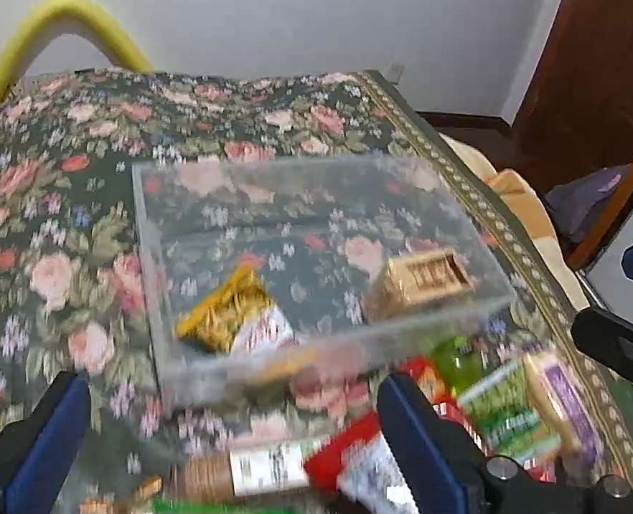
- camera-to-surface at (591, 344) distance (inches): 5.6
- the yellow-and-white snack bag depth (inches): 11.3
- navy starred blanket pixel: Not found.
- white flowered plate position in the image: No white flowered plate in view.
